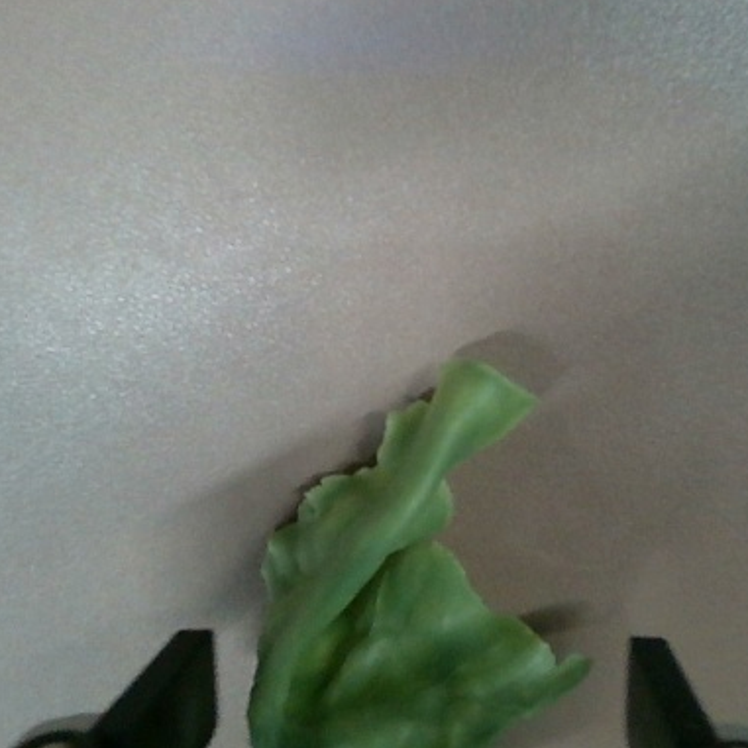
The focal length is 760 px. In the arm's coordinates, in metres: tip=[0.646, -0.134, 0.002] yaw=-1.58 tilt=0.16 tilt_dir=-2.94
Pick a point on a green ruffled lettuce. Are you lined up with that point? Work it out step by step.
Green ruffled lettuce: at (379, 666)
Going straight down, the gripper lands at: (421, 678)
Offset right in the picture ≈ -0.006 m
Offset up in the picture ≈ 0.016 m
Picture right, in the arm's axes = (cos(yaw), sin(yaw)) = (cos(-1.58), sin(-1.58)) = (-0.009, -1.000)
Picture up, in the arm's axes = (-sin(yaw), cos(yaw)) = (1.000, -0.009)
Move = offset right · picture right + offset up · picture up = -0.006 · (-0.009, -1.000) + 0.016 · (1.000, -0.009) = (0.016, 0.006) m
Goal = tip + move = (0.646, -0.134) + (0.016, 0.006) = (0.662, -0.128) m
Distance to move = √(0.016² + 0.006²) = 0.017 m
Lined up (within 0.02 m)? 0.017 < 0.02, so yes
